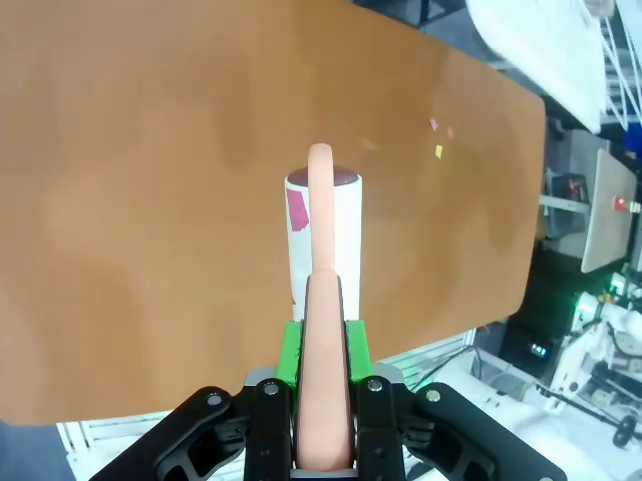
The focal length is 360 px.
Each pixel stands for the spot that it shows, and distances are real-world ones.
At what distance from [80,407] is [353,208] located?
45.6 centimetres

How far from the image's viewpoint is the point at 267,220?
470 millimetres

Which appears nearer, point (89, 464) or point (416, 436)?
point (416, 436)

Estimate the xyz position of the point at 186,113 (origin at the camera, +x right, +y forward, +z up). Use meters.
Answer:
(-0.156, 0.386, 0.154)

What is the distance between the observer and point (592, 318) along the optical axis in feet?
4.728

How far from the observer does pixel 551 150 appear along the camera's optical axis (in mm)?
2373

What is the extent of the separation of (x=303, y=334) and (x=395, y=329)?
1.775ft

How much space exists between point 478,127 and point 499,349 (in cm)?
238.4

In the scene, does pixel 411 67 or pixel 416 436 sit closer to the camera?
pixel 416 436

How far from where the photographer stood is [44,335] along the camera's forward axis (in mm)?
341

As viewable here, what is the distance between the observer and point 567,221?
6.228ft

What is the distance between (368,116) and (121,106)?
343mm

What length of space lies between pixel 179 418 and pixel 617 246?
2.474 meters

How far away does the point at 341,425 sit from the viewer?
3.94 inches

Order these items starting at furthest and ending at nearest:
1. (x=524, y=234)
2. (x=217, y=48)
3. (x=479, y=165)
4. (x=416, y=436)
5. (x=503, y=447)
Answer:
(x=524, y=234)
(x=479, y=165)
(x=217, y=48)
(x=416, y=436)
(x=503, y=447)

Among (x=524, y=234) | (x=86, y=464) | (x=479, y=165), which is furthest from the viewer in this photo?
(x=524, y=234)

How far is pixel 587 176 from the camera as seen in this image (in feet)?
9.441

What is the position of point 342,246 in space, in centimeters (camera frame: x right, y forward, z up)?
(1.1, 17.2, 0.0)

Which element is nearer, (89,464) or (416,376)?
(89,464)

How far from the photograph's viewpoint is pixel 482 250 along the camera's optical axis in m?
0.741

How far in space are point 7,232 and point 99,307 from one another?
0.146 metres

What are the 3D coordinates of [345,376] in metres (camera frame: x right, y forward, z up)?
(0.009, 0.119, -0.045)

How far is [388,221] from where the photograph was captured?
0.579 metres
